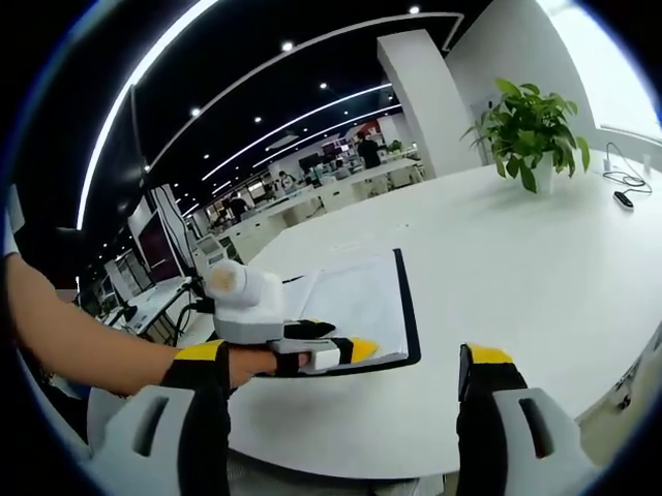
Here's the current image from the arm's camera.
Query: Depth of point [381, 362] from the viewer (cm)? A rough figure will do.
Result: 25 cm
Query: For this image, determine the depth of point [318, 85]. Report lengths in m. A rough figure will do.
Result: 3.41 m
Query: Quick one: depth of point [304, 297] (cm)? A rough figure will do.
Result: 46 cm
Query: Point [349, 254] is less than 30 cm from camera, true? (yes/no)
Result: no
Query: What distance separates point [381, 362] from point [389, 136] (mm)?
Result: 6221 mm
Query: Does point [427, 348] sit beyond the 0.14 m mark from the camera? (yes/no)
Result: yes
